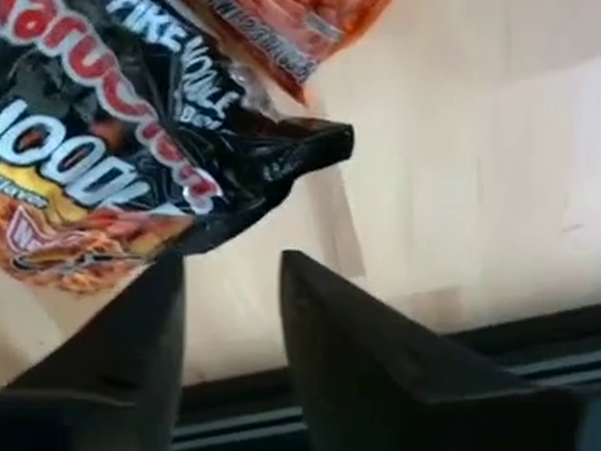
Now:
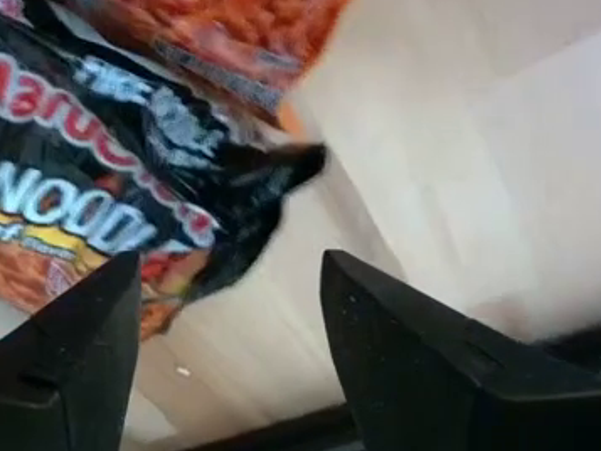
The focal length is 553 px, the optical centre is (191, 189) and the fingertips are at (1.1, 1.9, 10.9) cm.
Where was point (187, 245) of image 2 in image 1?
[182, 211]
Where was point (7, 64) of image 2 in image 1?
out of view
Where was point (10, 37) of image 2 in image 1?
out of view
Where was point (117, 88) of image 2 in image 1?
[151, 27]
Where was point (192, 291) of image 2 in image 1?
[159, 252]
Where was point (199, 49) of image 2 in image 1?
[248, 0]
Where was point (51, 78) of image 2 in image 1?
out of view
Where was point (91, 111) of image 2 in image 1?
[107, 47]
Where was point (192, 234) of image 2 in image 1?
[190, 200]
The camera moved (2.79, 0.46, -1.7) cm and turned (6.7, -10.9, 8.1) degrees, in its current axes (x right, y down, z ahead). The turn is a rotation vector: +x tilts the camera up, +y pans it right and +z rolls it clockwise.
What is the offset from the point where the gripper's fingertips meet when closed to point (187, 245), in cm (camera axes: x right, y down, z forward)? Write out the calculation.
Match in image 1: (182, 211)
Lens distortion: small
With the camera's turn undone = (182, 211) rotated by (-6.7, 10.9, -8.1) degrees = (296, 271)
Disparity in x = 296 − 187 = 109 px
Pixels from centre = 296 − 191 = 105 px
Depth = (focal length × move right − pixels from centre × move ahead) / disparity = (553 × 2.79 − 105 × (-1.7)) / 109 = (1542.87 − (-178.5)) / 109 = 1721.37 / 109 = 15.8 cm
Right of the camera = (x − centre x) × depth / focal length = (187 − 191) × 15.8 / 553 = -0.1 cm
Down from the camera = (y − centre y) × depth / focal length = (245 − 189) × 15.8 / 553 = 1.6 cm
From the fingertips = (right, down, depth) − fingertips = (-0.1, 1.6, 15.8) − (1.1, 1.9, 10.9) = (-1.2, -0.3, 4.9) cm
Is that point where the fingertips would close? no
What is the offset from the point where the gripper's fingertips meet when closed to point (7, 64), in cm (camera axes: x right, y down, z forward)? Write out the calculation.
Match in image 1: out of view, so can't triangulate
Depth ≈ 13.7 cm
Right of the camera = (x − centre x) × depth / focal length = (7 − 191) × 13.7 / 553 = -4.6 cm
Down from the camera = (y − centre y) × depth / focal length = (64 − 189) × 13.7 / 553 = -3.1 cm
From the fingertips = (right, down, depth) − fingertips = (-4.6, -3.1, 13.7) − (1.1, 1.9, 10.9) = (-5.7, -5.0, 2.8) cm
Is that point where the fingertips would close? no
